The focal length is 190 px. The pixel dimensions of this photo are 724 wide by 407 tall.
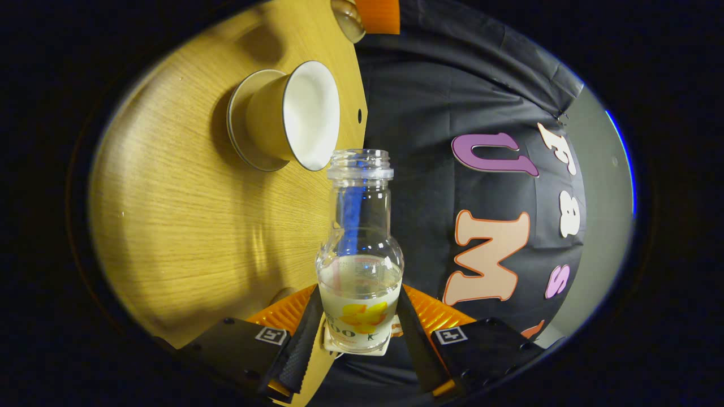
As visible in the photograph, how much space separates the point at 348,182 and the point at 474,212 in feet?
1.841

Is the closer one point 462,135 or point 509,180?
point 509,180

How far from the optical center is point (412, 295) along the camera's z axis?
0.379 feet

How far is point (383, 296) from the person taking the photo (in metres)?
0.101

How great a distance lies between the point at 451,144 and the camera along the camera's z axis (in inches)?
22.87

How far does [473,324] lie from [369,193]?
10.5 centimetres

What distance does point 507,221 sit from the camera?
473mm

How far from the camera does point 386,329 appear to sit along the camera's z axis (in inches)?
4.51

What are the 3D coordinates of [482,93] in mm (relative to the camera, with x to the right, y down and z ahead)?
(618, -673, 567)

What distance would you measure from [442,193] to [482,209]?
6.25 inches

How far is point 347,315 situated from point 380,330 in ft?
0.126

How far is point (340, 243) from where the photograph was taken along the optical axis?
0.103m

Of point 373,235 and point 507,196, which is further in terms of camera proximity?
point 507,196

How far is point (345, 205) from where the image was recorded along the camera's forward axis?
0.100 meters

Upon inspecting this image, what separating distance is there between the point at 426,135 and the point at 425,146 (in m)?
0.057

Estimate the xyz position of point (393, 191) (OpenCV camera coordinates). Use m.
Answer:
(0.106, -0.067, 0.595)

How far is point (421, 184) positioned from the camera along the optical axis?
0.576 meters

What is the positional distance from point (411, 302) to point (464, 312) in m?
0.565

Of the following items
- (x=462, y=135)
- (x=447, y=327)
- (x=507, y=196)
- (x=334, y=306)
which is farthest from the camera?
(x=462, y=135)

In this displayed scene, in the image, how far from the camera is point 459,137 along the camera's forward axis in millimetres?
587

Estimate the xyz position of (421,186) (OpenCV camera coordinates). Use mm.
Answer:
(197, -86, 575)

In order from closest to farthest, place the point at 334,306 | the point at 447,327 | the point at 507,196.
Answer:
the point at 447,327
the point at 334,306
the point at 507,196
